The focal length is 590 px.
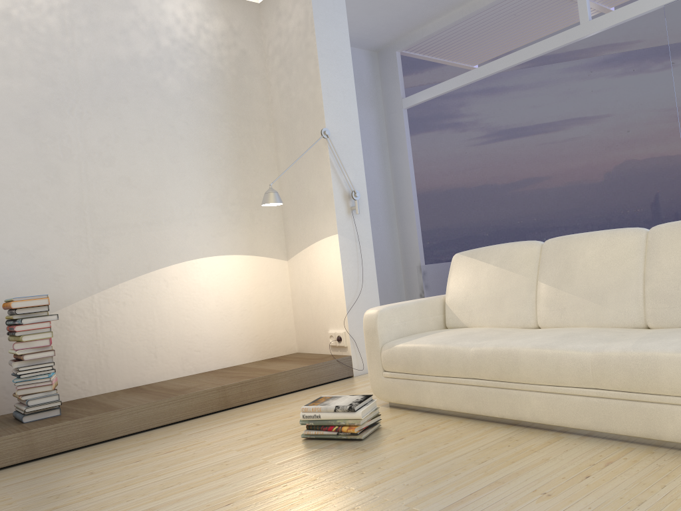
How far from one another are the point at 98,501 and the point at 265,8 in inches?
161

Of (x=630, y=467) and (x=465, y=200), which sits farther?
(x=465, y=200)

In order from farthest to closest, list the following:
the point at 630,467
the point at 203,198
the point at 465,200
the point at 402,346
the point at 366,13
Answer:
the point at 465,200
the point at 366,13
the point at 203,198
the point at 402,346
the point at 630,467

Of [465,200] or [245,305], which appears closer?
[245,305]

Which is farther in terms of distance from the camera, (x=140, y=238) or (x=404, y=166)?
(x=404, y=166)

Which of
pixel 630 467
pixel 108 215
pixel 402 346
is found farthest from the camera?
pixel 108 215

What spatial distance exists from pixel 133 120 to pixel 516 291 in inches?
115

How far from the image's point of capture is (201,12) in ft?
15.5

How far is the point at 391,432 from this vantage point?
2851 millimetres

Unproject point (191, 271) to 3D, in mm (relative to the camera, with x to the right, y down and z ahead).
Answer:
(-1124, 123, 4461)

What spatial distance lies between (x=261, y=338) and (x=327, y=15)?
103 inches

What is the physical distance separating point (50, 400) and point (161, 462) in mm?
992

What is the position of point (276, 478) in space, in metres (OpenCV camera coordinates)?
(-0.26, 0.90, 2.37)

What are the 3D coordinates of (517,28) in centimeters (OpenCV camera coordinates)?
(215, -276, 719)

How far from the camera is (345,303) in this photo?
4.47 metres

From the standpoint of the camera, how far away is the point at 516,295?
10.9 feet

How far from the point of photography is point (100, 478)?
8.63 feet

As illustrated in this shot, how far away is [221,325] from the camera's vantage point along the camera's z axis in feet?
15.0

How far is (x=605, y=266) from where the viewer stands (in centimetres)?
295

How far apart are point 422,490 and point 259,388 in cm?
203

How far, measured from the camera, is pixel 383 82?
7.60 metres

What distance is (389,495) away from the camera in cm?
206

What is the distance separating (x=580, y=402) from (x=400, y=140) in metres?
5.40
